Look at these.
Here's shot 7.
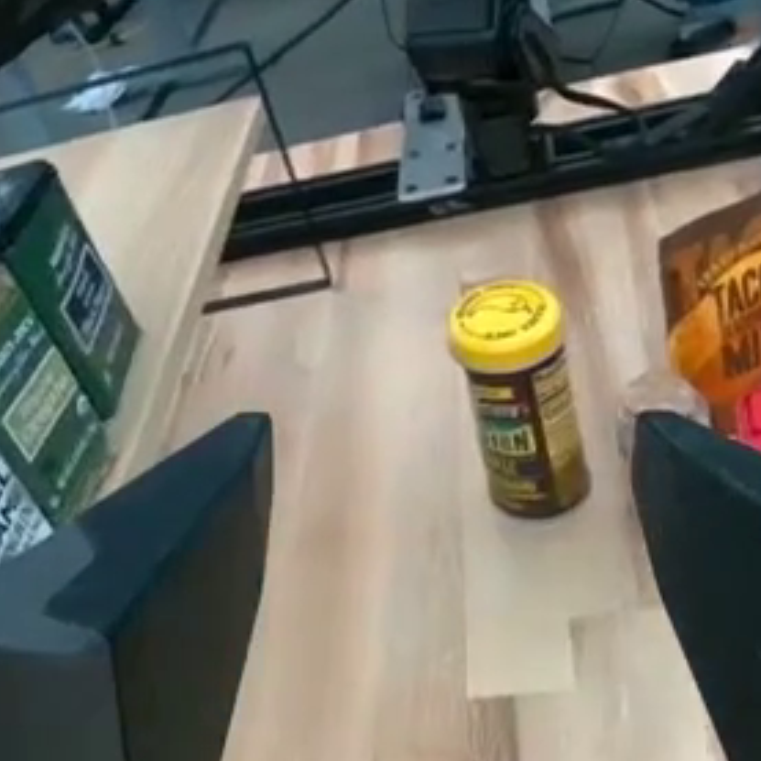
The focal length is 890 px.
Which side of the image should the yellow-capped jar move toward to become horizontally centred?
left
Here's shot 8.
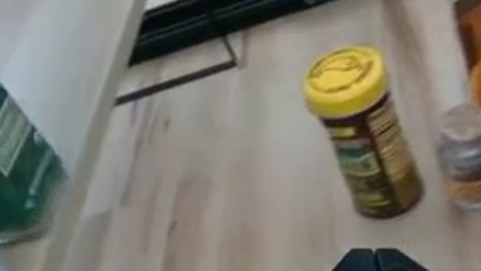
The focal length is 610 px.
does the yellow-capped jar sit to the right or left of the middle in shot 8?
right
